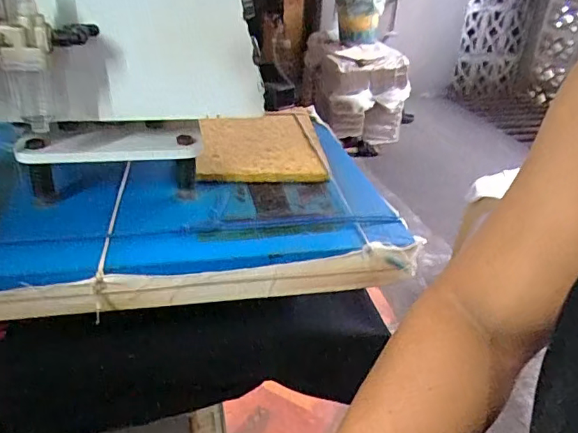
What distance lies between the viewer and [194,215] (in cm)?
53.5

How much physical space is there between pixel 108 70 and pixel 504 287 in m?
0.390

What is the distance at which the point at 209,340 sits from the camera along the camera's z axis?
1.835 feet

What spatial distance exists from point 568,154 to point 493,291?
10.0 centimetres

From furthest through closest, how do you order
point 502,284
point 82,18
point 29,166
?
point 29,166
point 82,18
point 502,284

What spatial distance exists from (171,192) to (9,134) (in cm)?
16.9

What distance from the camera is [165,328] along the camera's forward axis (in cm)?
53.8

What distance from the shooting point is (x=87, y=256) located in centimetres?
45.8

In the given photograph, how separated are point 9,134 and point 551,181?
47.3cm

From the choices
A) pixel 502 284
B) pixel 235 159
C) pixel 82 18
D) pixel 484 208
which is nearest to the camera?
pixel 502 284

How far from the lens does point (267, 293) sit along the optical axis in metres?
0.504

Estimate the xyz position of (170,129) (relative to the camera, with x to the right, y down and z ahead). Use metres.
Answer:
(-0.128, -0.094, 0.537)

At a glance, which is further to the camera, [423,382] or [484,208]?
[484,208]

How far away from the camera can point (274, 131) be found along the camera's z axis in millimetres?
718

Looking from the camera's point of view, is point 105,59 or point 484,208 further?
point 484,208

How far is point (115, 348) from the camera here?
0.539m

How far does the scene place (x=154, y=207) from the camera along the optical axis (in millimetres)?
536

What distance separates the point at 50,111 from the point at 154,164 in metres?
0.111

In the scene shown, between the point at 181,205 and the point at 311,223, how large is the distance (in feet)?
0.475

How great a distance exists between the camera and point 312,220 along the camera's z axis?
0.544m

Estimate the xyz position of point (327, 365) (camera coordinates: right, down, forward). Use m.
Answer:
(0.046, 0.179, 0.603)

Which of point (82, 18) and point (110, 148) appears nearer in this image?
point (82, 18)

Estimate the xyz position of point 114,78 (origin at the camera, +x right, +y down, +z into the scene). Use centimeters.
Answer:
(-17.0, -13.4, 48.6)
